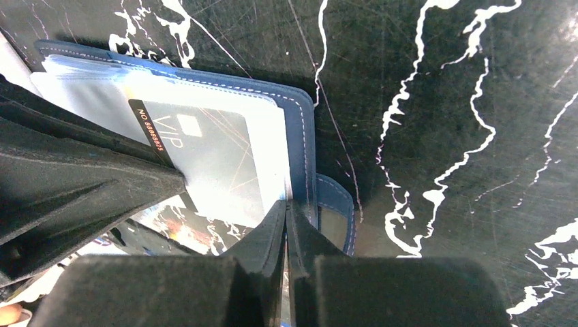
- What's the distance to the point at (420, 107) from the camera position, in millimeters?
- 88 millimeters.
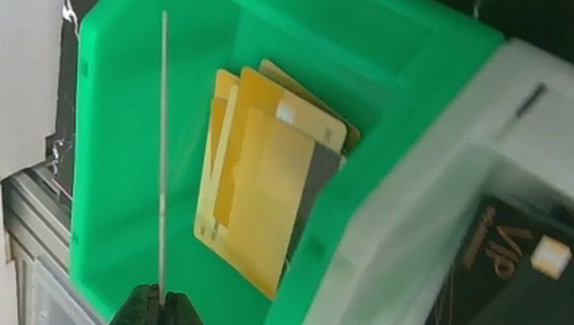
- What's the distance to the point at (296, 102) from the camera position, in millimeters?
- 257 millimeters.
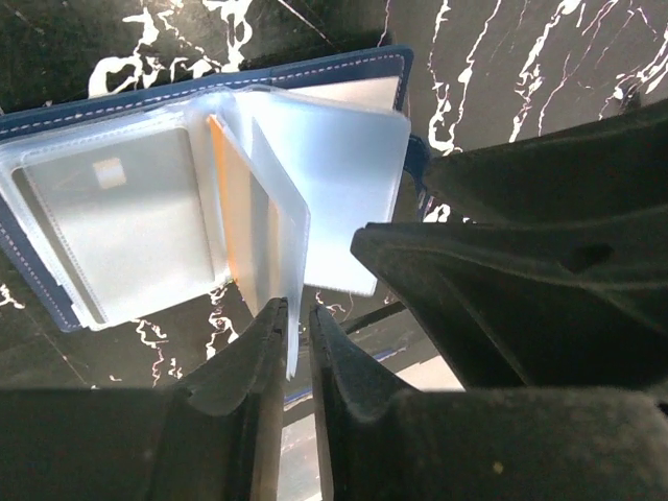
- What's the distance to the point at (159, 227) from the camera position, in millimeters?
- 166 millimeters.
